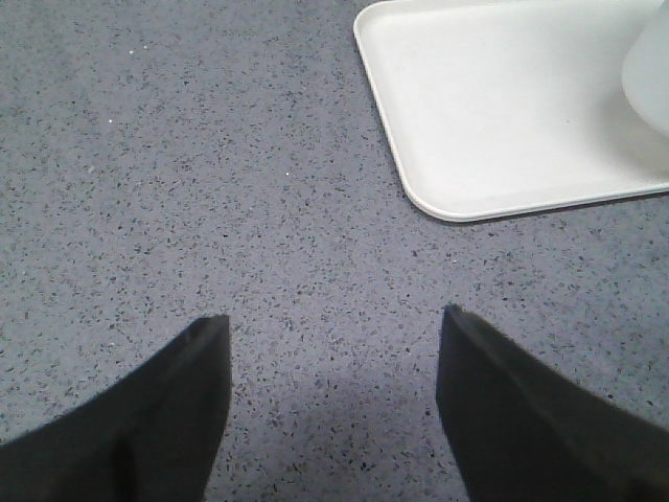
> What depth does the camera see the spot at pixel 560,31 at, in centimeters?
42.0 cm.
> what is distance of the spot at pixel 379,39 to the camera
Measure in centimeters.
41.5 cm.
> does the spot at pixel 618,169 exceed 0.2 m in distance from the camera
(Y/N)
Y.
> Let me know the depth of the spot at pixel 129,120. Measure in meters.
0.365 m.
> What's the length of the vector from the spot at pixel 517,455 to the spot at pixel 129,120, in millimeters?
351 mm.
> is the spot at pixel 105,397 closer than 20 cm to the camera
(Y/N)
Y.
